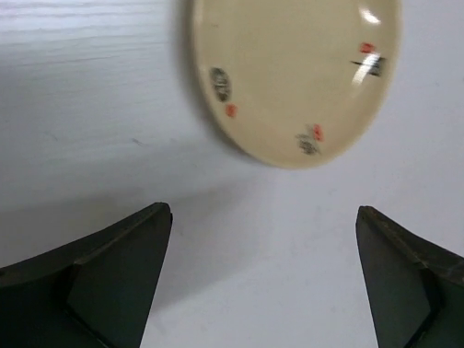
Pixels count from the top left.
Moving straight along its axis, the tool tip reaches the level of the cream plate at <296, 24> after twelve centimetres.
